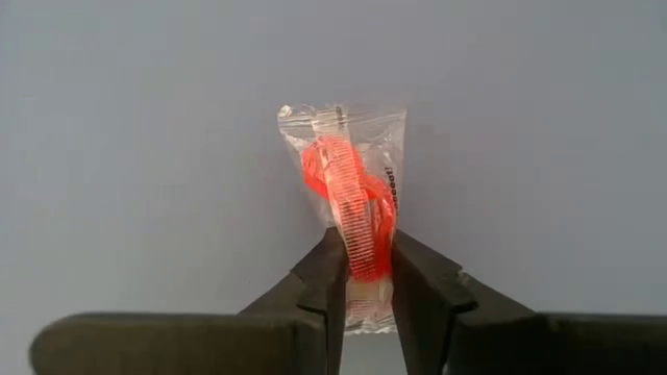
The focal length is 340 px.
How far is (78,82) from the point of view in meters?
0.129

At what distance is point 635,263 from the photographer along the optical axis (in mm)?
112

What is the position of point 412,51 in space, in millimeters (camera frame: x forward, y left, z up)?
(123, -28, 51)

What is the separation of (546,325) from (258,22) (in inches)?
5.18

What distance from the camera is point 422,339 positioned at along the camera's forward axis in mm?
74

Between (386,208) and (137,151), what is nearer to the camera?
(386,208)

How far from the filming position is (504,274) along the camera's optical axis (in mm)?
114

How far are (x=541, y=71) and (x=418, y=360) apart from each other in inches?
4.23

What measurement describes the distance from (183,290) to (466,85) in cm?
12.4

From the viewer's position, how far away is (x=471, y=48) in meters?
0.122

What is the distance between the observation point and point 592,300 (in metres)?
0.111

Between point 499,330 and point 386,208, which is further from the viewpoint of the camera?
point 386,208

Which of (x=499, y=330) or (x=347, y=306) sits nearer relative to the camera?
(x=499, y=330)

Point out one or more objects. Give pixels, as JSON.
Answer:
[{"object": "red clear-wrapped candy", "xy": [349, 203]}]

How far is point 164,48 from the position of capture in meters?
0.129

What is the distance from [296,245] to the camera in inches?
4.66

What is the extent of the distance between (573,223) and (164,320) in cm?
12.7

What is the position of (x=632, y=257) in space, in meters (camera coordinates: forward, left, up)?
(0.112, -0.099, -0.022)
